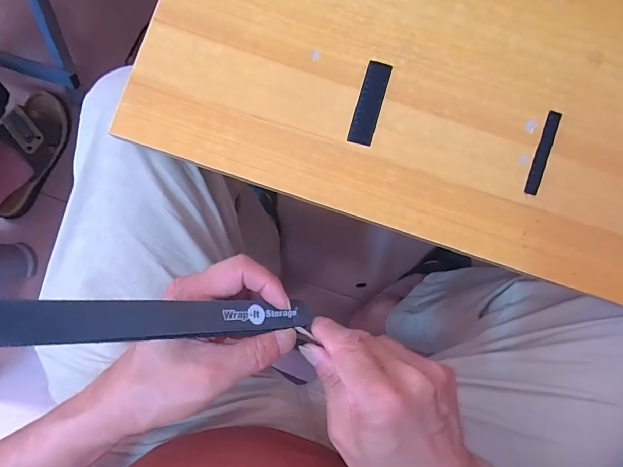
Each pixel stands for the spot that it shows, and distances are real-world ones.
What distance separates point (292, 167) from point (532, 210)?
0.192m

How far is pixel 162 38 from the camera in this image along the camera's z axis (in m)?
0.308

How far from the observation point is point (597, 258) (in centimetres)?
29.6

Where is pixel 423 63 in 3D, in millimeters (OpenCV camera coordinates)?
(91, -138, 310)

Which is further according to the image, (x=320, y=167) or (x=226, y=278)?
(x=320, y=167)

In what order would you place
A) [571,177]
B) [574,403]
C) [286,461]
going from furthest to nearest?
[574,403]
[571,177]
[286,461]

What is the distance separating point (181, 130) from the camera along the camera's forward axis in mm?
302

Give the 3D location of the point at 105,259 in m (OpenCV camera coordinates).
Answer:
(-0.174, 0.022, 0.322)

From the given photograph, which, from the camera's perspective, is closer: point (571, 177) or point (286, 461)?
point (286, 461)

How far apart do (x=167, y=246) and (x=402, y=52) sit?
257 millimetres

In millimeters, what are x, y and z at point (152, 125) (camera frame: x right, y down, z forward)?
(-126, -86, 301)

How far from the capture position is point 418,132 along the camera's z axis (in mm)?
304

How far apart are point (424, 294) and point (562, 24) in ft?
1.364

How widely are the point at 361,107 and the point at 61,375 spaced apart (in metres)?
0.337

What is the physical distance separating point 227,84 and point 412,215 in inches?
7.19

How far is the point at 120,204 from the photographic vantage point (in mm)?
319

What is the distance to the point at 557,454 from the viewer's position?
1.077 feet

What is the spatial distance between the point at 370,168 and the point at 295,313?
12.7 centimetres

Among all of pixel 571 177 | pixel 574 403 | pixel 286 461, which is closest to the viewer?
pixel 286 461

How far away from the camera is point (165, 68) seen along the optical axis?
1.002ft

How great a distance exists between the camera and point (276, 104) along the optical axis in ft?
1.007

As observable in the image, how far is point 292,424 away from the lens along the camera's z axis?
32.7 centimetres
